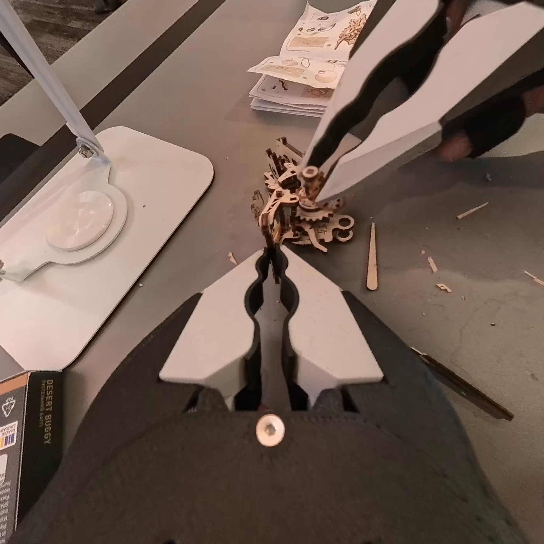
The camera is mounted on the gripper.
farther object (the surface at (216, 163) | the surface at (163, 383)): the surface at (216, 163)
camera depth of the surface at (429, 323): 14.8 centimetres
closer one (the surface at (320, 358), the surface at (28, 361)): the surface at (320, 358)
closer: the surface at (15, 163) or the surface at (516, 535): the surface at (516, 535)
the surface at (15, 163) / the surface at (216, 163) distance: 25.2 centimetres
